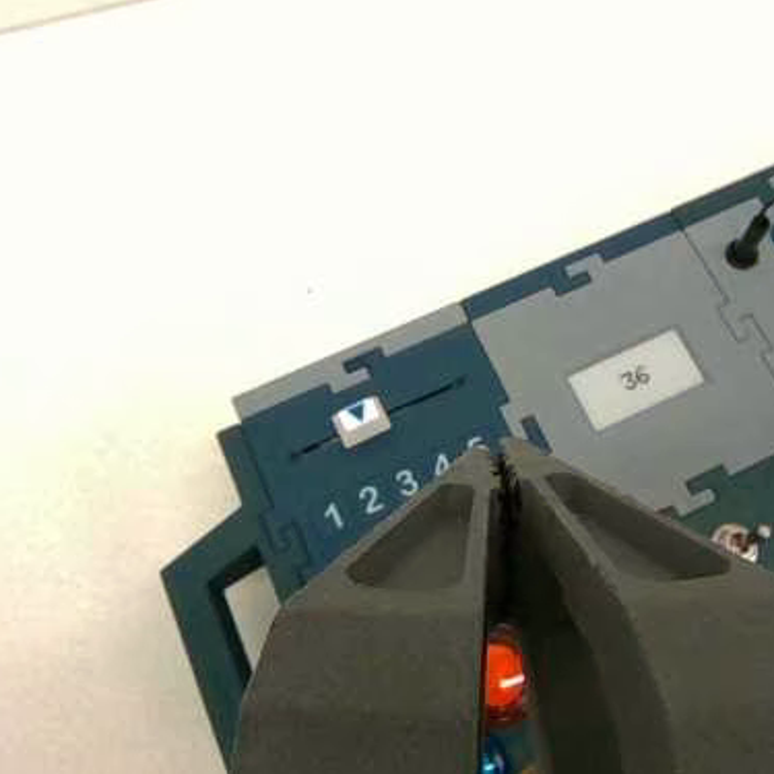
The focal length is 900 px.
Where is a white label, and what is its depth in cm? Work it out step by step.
Position in the image: (634, 378)
Opposite edges: (581, 405), (689, 354)
Apparent size = sqrt((689 - 581)**2 + (405 - 354)**2) = 119 px
Physical size ~ 4.9 cm
Distance from the camera = focal length * physical size / apparent size = 900 * 4.9 / 119 = 37.1 cm
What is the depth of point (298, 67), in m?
0.52
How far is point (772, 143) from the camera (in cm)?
49.3
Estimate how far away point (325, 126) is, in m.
0.50
